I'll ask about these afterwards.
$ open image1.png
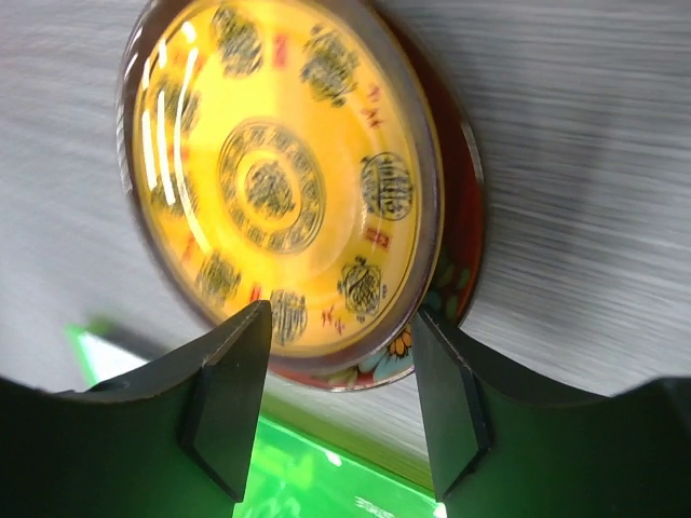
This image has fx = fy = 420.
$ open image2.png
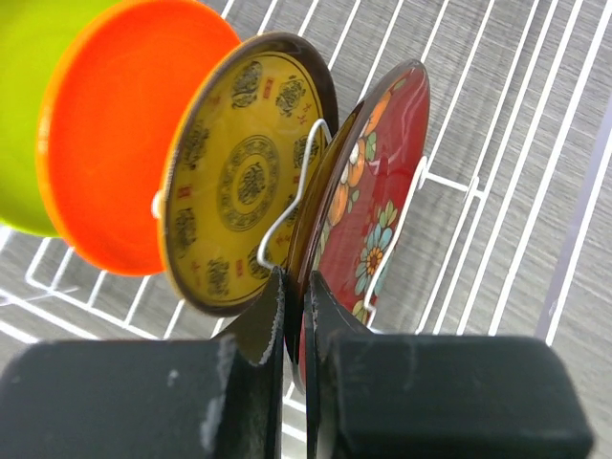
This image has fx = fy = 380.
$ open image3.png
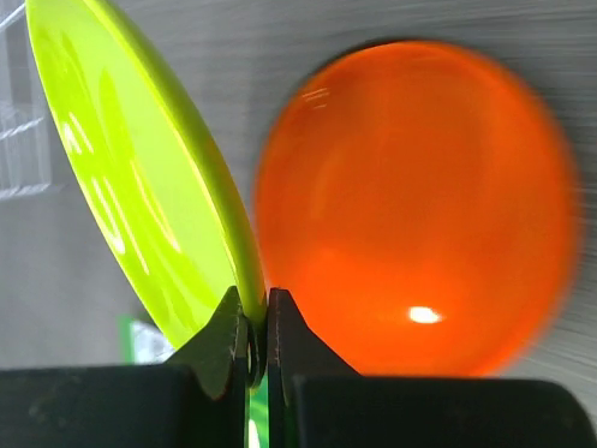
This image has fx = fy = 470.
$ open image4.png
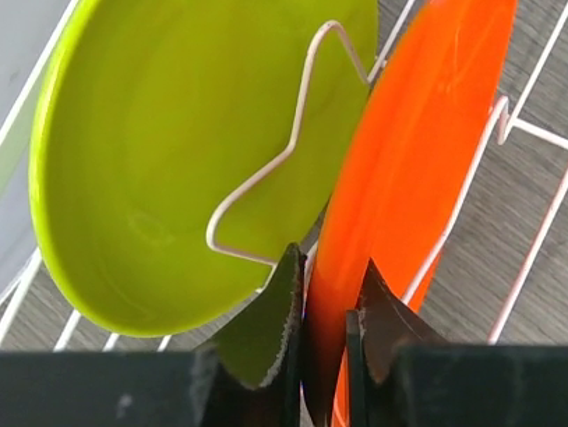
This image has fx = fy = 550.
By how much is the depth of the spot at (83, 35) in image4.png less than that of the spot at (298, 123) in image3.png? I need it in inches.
5.1 inches

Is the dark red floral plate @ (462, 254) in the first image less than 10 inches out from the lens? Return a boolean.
true

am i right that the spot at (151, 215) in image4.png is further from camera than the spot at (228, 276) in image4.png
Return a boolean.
false

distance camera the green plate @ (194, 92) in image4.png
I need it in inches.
6.5 inches

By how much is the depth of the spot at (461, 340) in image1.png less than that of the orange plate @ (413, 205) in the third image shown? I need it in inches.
4.3 inches

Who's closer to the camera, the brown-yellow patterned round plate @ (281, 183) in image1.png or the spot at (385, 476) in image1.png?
the brown-yellow patterned round plate @ (281, 183) in image1.png

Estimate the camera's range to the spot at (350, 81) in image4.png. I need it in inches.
8.6 inches

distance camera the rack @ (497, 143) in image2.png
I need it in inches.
10.8 inches

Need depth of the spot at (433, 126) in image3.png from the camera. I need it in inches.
8.2 inches

